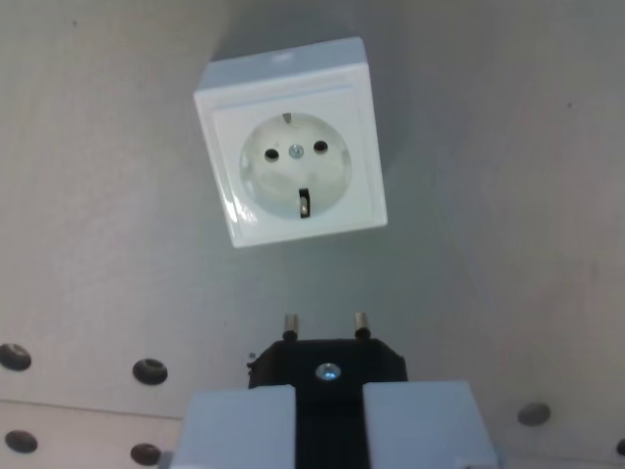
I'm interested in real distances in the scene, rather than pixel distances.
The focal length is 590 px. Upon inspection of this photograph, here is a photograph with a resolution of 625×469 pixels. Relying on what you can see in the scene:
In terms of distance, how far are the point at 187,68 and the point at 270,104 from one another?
0.06 m

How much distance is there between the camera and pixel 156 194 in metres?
0.27

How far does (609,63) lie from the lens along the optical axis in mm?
245

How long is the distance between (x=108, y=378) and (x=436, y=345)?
0.17 meters

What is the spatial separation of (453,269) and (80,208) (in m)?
0.18

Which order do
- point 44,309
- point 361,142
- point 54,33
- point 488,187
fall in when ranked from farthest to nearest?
point 44,309 > point 488,187 > point 54,33 > point 361,142

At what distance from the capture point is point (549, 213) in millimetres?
276

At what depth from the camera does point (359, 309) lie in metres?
0.30

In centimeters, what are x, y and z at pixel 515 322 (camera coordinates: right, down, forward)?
(10.2, 3.9, 30.3)

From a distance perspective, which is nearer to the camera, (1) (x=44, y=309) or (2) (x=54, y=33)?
(2) (x=54, y=33)

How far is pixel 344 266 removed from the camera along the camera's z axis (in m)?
0.29

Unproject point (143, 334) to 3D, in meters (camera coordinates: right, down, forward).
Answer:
(-0.087, 0.045, 0.303)

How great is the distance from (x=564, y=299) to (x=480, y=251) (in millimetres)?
53

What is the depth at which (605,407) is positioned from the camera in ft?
1.08

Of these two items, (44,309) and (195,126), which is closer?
(195,126)

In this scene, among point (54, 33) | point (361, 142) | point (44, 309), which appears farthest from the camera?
point (44, 309)

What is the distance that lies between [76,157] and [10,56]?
0.154 ft

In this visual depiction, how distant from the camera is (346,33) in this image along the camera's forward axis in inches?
9.38

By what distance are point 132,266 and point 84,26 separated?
0.11m

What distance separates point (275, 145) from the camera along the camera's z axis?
223mm

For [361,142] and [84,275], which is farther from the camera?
[84,275]

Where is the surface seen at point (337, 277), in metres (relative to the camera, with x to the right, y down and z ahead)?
(0.011, 0.015, 0.290)

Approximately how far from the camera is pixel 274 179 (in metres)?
0.23
